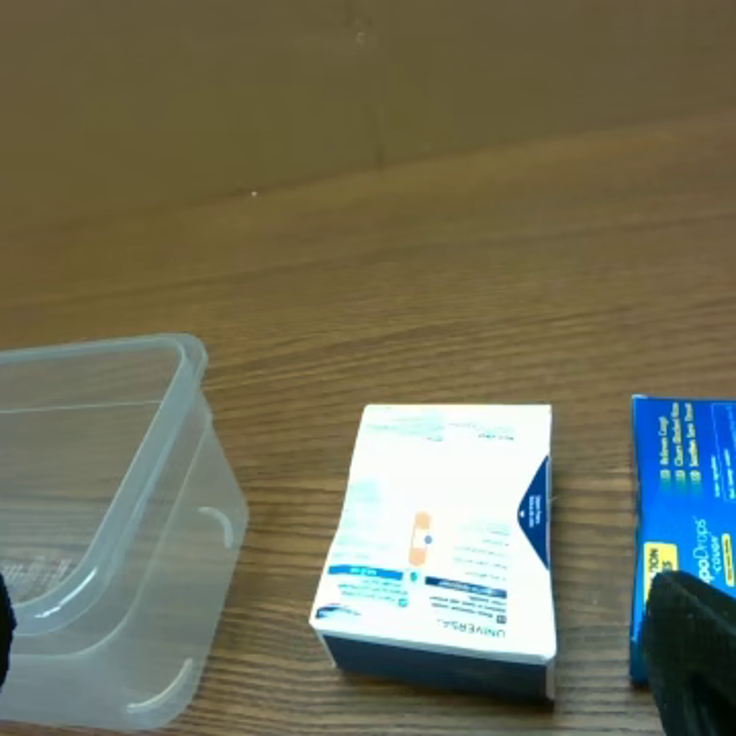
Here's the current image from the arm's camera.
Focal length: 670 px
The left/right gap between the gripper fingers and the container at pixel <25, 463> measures 16 centimetres left.
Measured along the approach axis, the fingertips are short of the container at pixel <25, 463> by 23 centimetres.
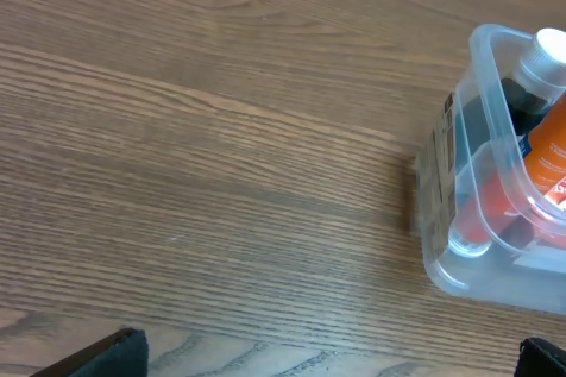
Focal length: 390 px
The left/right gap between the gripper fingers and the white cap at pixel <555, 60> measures 11 centimetres right.
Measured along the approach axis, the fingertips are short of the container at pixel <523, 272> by 9 centimetres.
